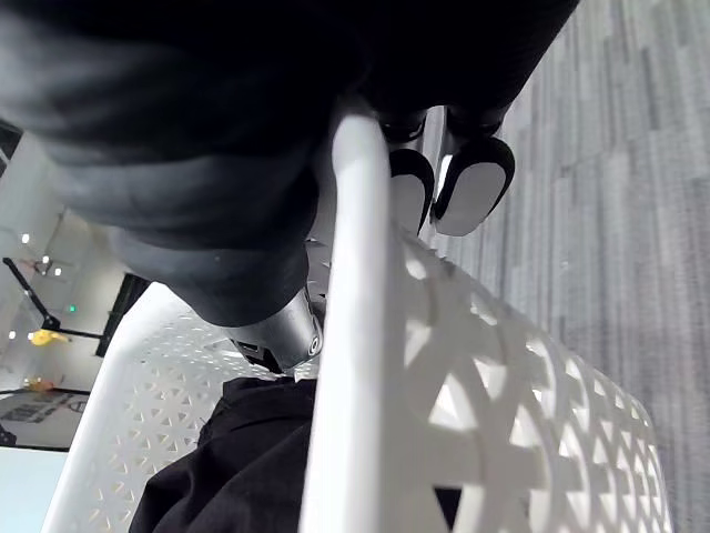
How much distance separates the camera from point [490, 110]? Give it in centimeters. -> I'd say 7.9 centimeters.
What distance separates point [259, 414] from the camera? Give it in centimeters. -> Roughly 16.7 centimeters.
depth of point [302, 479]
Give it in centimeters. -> About 10.6 centimeters.
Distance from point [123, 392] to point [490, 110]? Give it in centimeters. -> approx 23.9 centimeters
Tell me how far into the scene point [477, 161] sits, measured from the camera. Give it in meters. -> Estimated at 0.105 meters.
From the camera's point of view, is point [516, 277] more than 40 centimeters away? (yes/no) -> yes
